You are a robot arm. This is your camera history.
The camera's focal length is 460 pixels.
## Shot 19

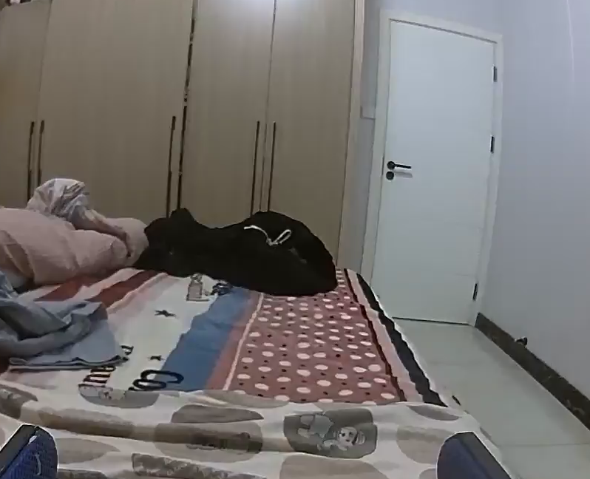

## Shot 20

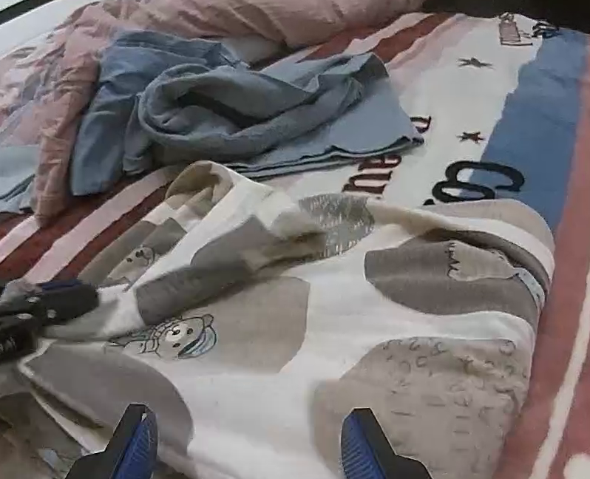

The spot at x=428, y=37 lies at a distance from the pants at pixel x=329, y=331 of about 0.71 m.
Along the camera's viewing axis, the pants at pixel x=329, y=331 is 0.18 m out.
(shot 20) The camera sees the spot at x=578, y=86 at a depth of 0.43 m.
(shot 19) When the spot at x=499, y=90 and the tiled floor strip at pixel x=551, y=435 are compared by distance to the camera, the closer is the tiled floor strip at pixel x=551, y=435.
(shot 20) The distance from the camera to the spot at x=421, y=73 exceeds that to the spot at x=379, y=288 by 0.36 m.
